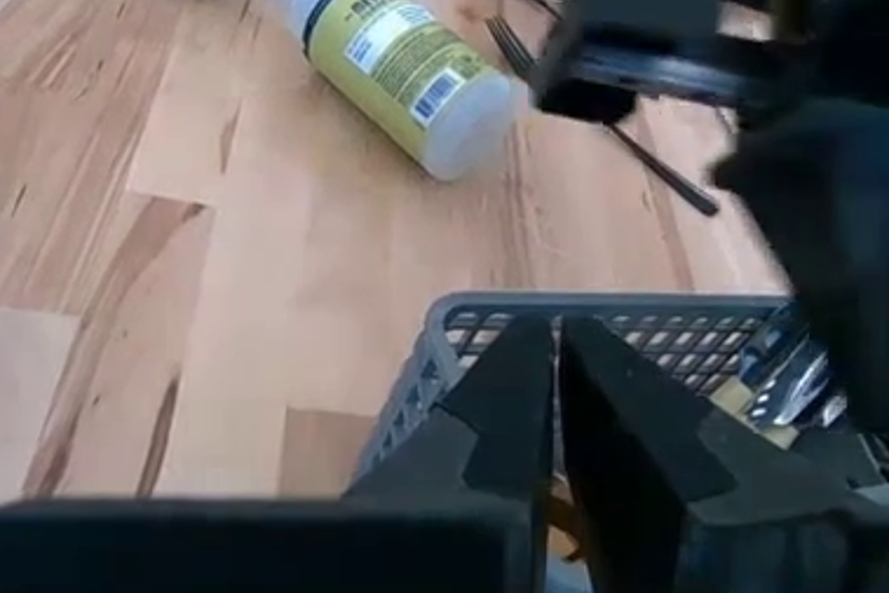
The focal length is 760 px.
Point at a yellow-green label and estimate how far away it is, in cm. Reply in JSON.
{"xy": [388, 55], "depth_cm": 40.7}
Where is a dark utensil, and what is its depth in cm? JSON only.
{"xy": [514, 50], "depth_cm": 54.6}
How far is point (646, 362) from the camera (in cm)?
8.6
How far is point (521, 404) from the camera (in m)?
0.075
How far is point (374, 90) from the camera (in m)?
0.412
